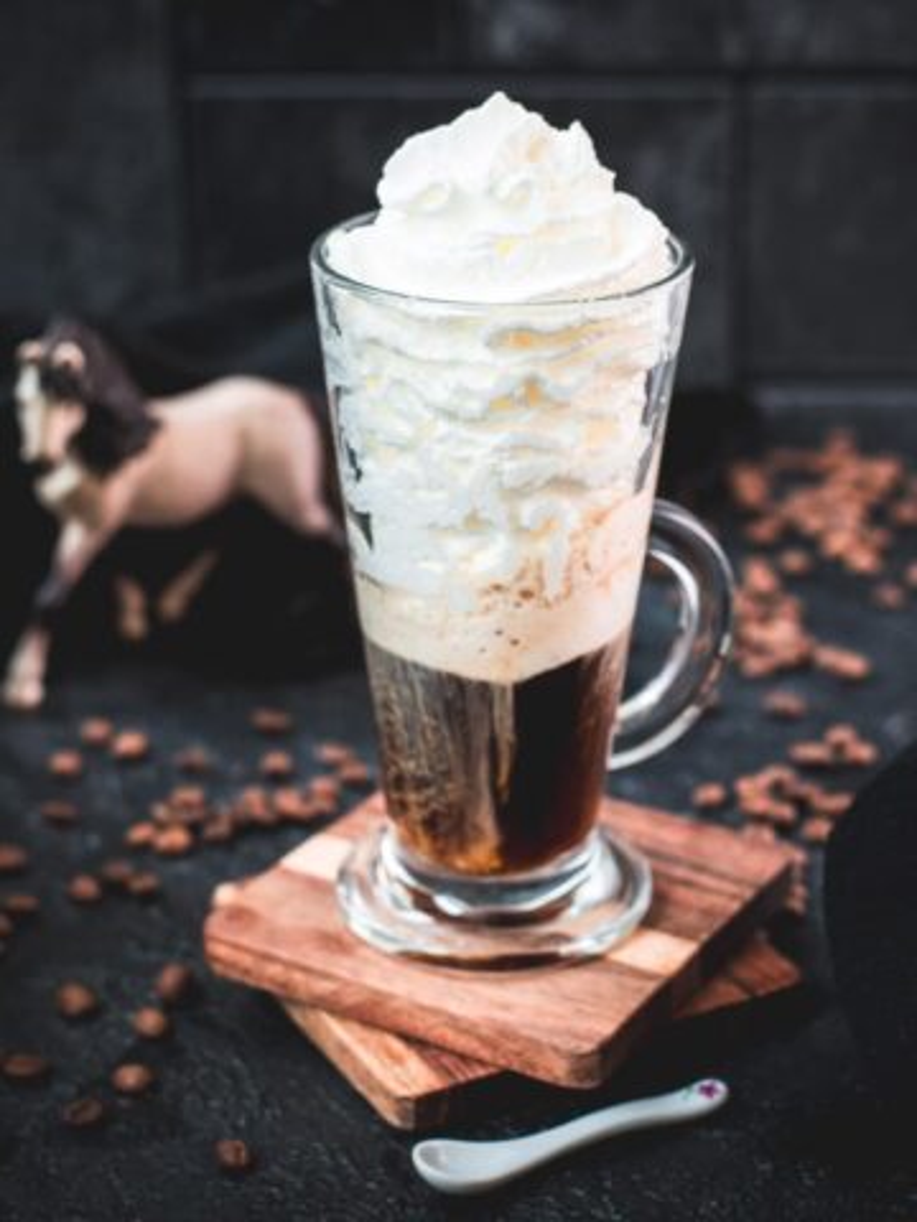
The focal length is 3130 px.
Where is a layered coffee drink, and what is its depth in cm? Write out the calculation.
Location: (495, 477)
Edge pixels: (495, 874), (503, 95)
Span in pixels = sqrt((503 - 495)^2 + (874 - 95)^2) = 779 px
Actual span: about 15.5 cm
Depth = focal length * actual span / span in pixels = 3130 * 15.5 / 779 = 62.3 cm
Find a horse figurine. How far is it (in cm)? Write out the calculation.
Location: (146, 464)
Edge pixels: (44, 500), (309, 403)
Span in pixels = sqrt((309 - 44)^2 + (500 - 403)^2) = 282 px
Actual span: about 7.5 cm
Depth = focal length * actual span / span in pixels = 3130 * 7.5 / 282 = 83.2 cm
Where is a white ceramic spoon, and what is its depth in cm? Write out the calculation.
Location: (556, 1141)
Edge pixels: (419, 1174), (727, 1093)
Span in pixels = sqrt((727 - 419)^2 + (1174 - 1093)^2) = 318 px
Actual span: about 6.4 cm
Depth = focal length * actual span / span in pixels = 3130 * 6.4 / 318 = 63.0 cm
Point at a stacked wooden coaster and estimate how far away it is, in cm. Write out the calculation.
Location: (505, 1014)
Edge pixels: (215, 968), (770, 948)
Span in pixels = sqrt((770 - 215)^2 + (968 - 948)^2) = 555 px
Actual span: about 11.6 cm
Depth = focal length * actual span / span in pixels = 3130 * 11.6 / 555 = 65.4 cm
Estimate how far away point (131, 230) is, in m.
1.036
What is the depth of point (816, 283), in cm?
103.9
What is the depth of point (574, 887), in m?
0.677
